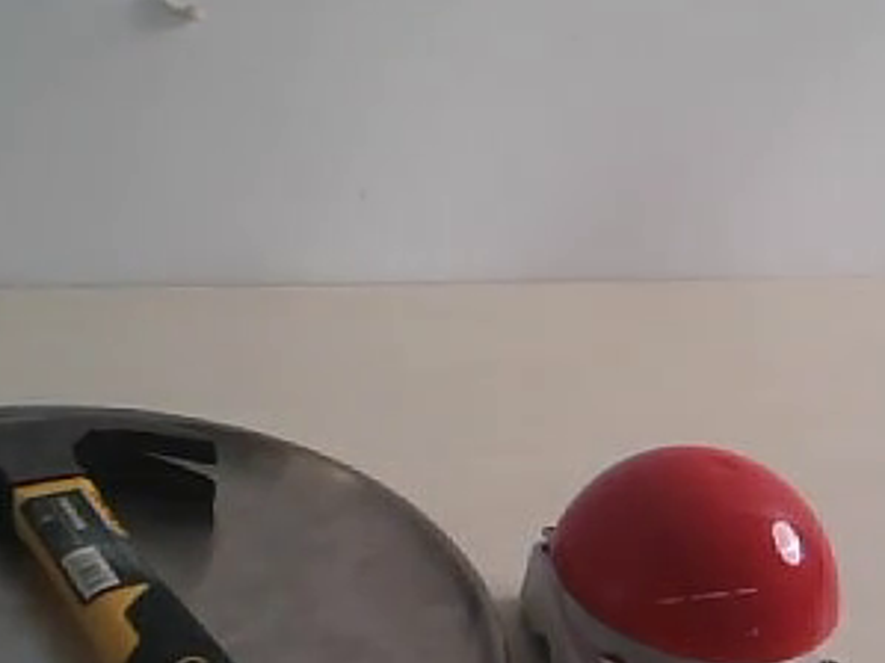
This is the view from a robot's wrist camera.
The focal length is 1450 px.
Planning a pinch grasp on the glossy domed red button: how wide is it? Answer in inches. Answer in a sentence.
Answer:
Edge to edge, the glossy domed red button spans 3.5 inches.
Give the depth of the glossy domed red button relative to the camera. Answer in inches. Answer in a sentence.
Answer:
The camera sees the glossy domed red button at a depth of 17.3 inches.
